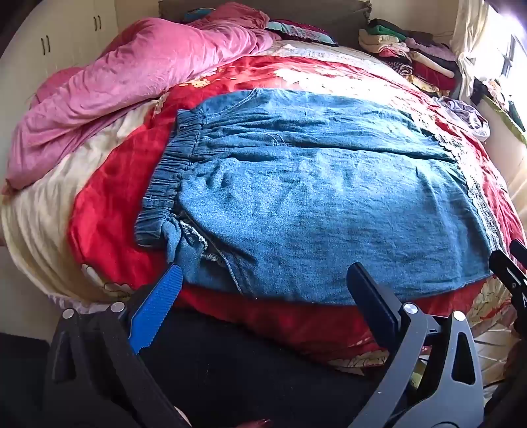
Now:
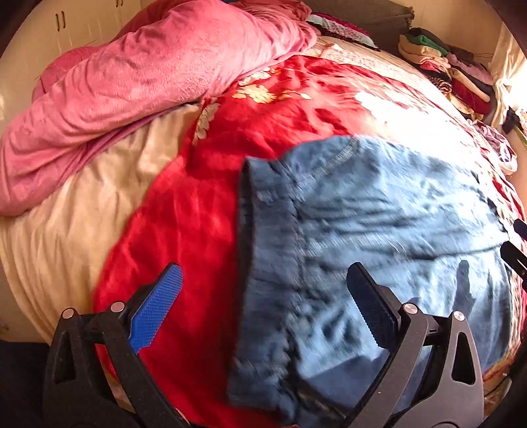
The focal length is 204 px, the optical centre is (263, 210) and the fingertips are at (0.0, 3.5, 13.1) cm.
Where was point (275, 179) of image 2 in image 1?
[191, 117]
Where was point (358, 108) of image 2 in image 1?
[271, 76]
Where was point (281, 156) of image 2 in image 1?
[198, 105]
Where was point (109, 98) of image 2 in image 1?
[99, 94]
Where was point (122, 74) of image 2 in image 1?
[107, 78]
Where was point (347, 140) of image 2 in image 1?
[249, 92]
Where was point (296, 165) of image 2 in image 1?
[207, 108]
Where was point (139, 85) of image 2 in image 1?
[118, 84]
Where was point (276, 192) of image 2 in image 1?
[191, 122]
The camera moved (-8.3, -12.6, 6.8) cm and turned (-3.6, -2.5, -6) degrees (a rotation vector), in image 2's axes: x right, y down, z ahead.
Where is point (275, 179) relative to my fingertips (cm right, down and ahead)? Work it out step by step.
Same point in image 1: (191, 117)
Lens distortion: too large to triangulate
Estimated depth ≈ 17.3 cm
Right of the camera = (x - centre x) · depth / focal length = (275 - 263) · 17.3 / 204 = 1.0 cm
Down from the camera = (y - centre y) · depth / focal length = (179 - 210) · 17.3 / 204 = -2.6 cm
From the fingertips = (right, down, depth) - fingertips = (1.0, -2.6, 17.3) - (0.0, 3.5, 13.1) = (1.0, -6.1, 4.2) cm
Between the fingers? no
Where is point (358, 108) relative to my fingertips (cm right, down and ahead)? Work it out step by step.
Same point in image 1: (271, 76)
Lens distortion: too large to triangulate
Estimated depth ≈ 25.0 cm
Right of the camera ≈ 14.2 cm
Down from the camera ≈ -15.2 cm
From the fingertips = (right, down, depth) - fingertips = (14.2, -15.2, 25.0) - (0.0, 3.5, 13.1) = (14.2, -18.7, 11.9) cm
Between the fingers? no
